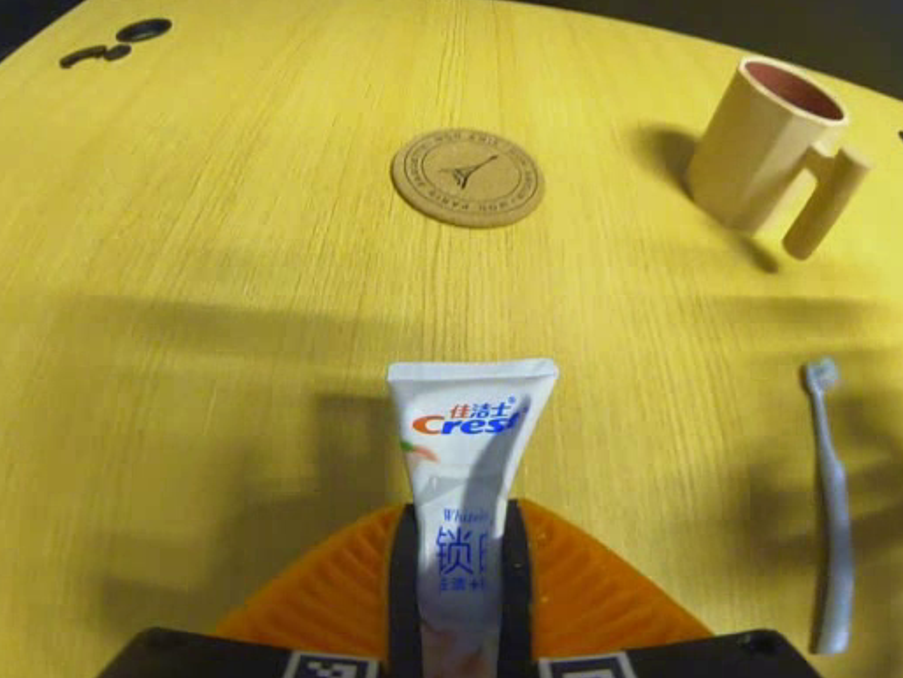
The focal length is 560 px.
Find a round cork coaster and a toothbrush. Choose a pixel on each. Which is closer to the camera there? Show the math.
Round cork coaster: pixel (468, 178), depth ≈ 32.3 cm
Toothbrush: pixel (833, 490), depth ≈ 21.0 cm
Depths: 21.0 < 32.3
Closer to the camera: toothbrush
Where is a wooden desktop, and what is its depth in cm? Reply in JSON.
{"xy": [101, 324], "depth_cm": 21.9}
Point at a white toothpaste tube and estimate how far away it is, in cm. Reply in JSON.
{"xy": [469, 438], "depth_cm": 14.5}
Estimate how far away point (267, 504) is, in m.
0.183
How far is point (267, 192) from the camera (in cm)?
29.4
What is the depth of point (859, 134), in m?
0.466
